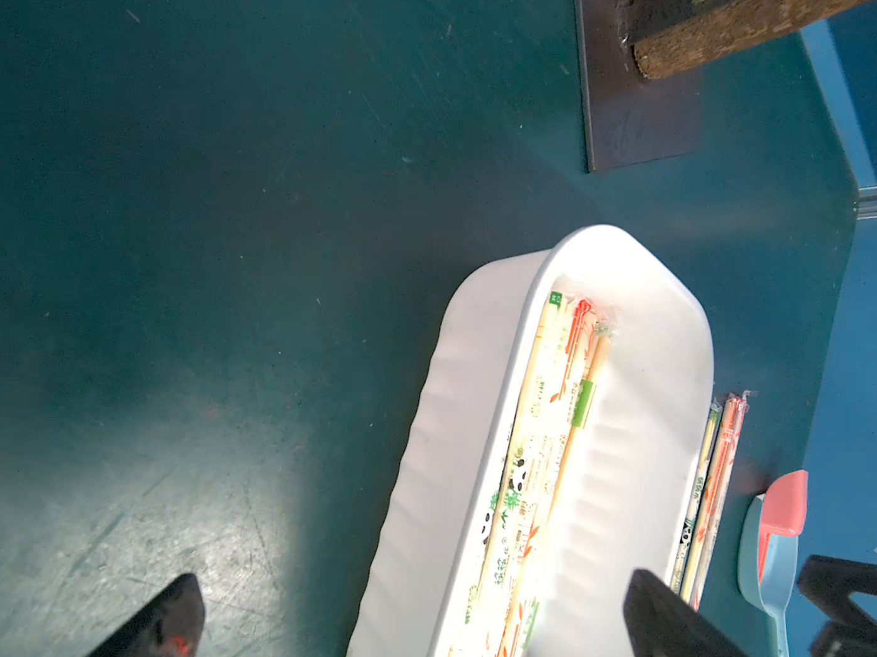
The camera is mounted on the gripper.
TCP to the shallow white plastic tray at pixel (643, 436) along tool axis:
12.5 cm
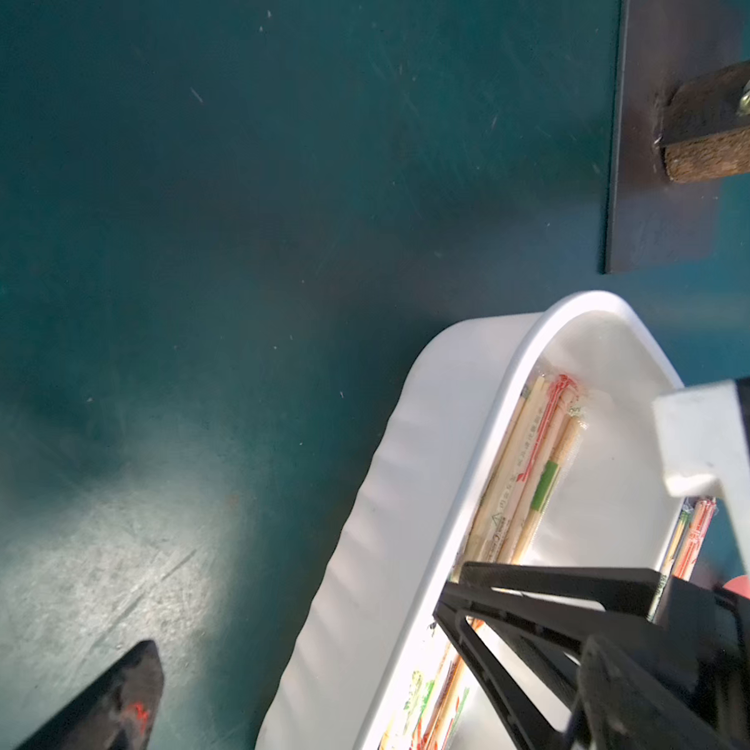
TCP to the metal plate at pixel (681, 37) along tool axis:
23.8 cm
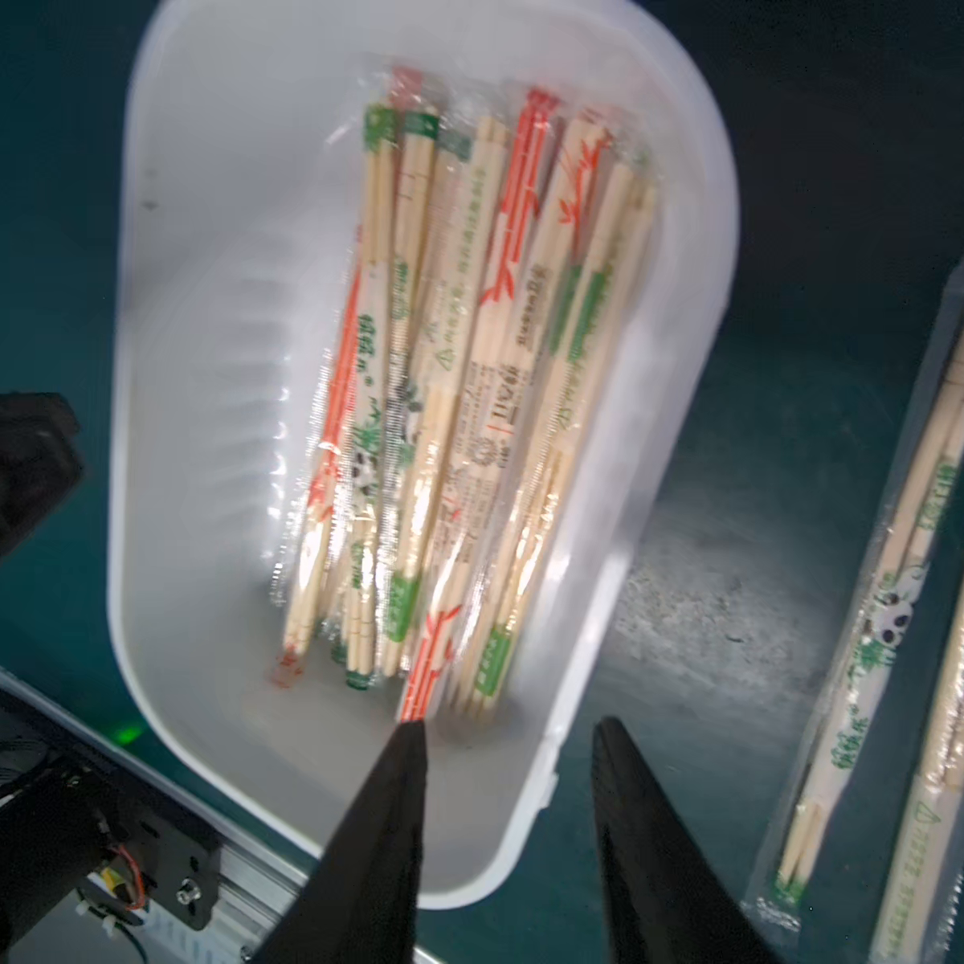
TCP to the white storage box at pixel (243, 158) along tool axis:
13.5 cm
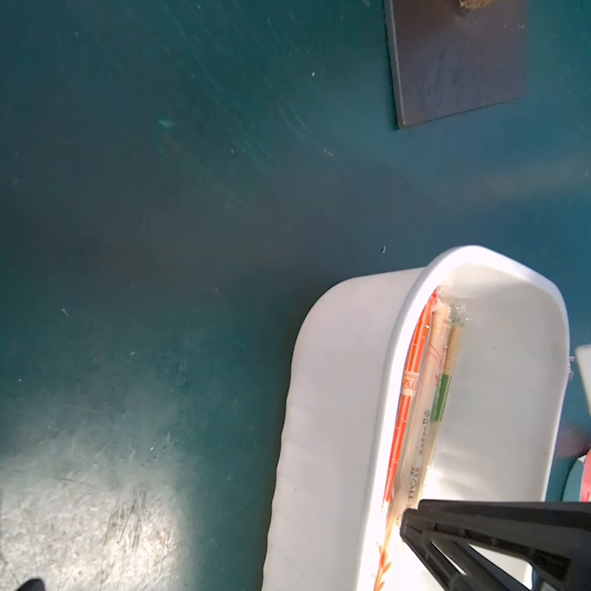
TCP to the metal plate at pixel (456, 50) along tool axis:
20.0 cm
